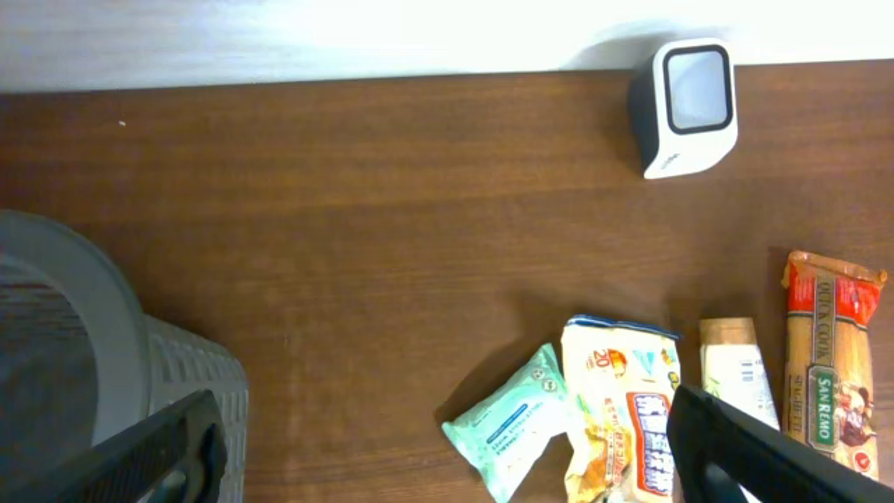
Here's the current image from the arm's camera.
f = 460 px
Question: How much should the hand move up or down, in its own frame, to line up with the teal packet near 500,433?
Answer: down by 10.2 inches

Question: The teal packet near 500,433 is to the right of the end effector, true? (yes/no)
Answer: yes

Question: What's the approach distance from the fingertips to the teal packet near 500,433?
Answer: about 9.0 inches

